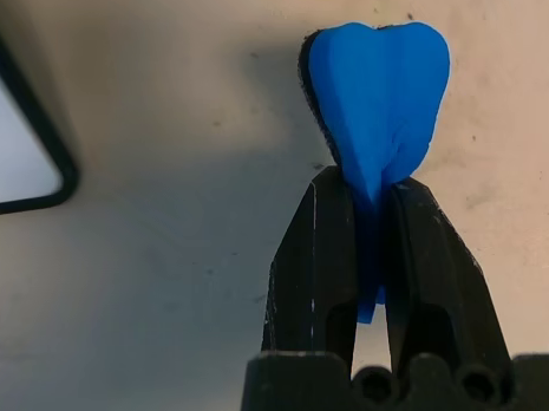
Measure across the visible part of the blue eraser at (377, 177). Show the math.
Actual span ~ 6.2 cm
Endpoints: (377, 28), (377, 294)
Apparent span = 294 - 28 = 266 px
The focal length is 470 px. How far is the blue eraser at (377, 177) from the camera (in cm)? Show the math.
Depth = focal length * actual span / apparent span = 470 * 6.2 / 266 = 11.0 cm
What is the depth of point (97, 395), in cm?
14.2
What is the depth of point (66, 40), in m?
0.14
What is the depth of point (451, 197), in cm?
13.9
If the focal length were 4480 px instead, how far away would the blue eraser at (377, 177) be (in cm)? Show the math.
Depth = focal length * actual span / apparent span = 4480 * 6.2 / 266 = 104.4 cm
